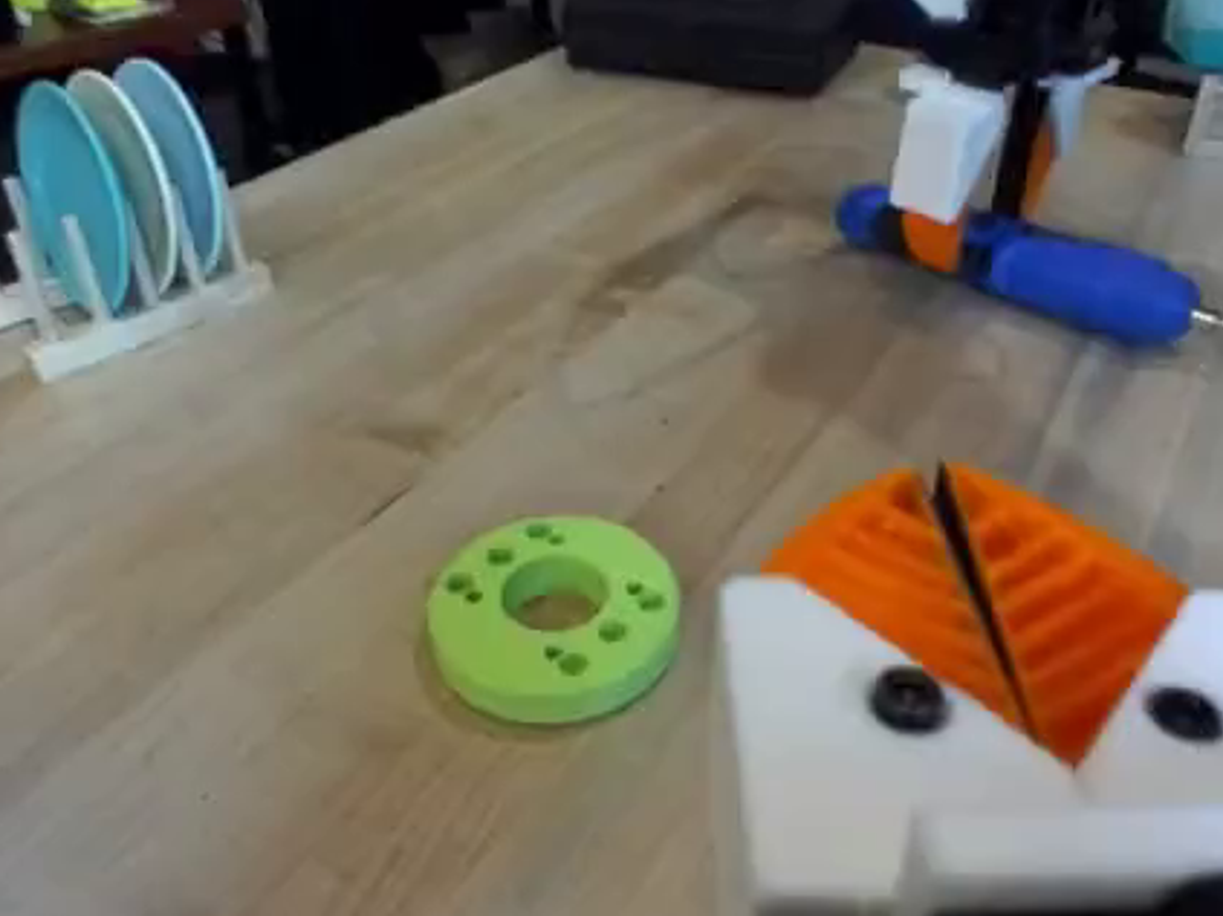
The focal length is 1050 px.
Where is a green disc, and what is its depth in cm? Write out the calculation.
Location: (553, 599)
Edge pixels: (429, 621), (677, 621)
Apparent size = 677 − 429 = 248 px
Physical size ≈ 8.6 cm
Depth = focal length × physical size ÷ apparent size = 1050 × 8.6 ÷ 248 = 36.4 cm
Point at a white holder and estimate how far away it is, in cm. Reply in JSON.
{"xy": [85, 336], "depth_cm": 51.9}
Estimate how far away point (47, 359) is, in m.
0.51
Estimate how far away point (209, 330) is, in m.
0.55
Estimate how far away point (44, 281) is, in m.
0.55
